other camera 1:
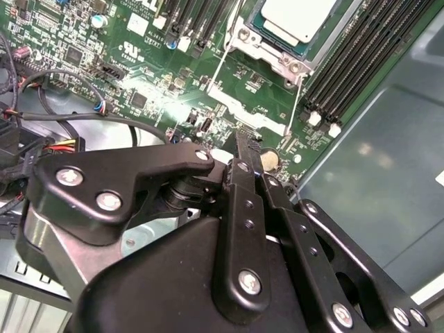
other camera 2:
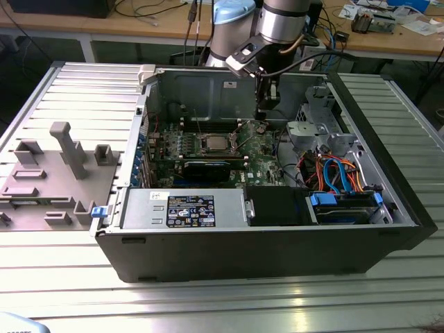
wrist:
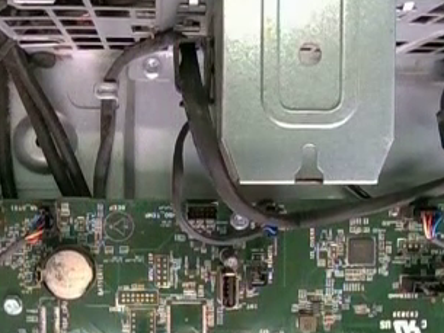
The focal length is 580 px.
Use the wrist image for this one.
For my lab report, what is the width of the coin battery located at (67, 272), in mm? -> 21 mm
